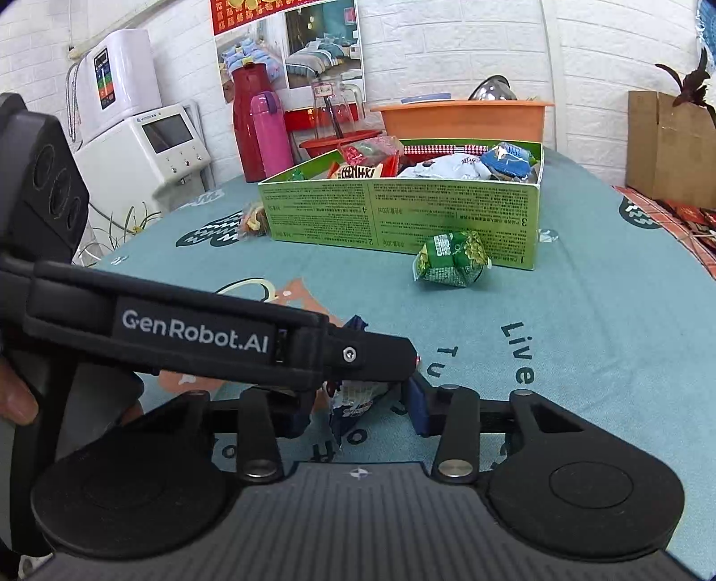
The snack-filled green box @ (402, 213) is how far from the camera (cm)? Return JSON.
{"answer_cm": 26.4}
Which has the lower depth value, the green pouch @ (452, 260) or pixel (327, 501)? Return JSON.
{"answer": "pixel (327, 501)"}
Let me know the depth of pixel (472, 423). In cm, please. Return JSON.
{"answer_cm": 7.3}
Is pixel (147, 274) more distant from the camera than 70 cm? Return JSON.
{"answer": false}
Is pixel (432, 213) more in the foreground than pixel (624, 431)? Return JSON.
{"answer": false}
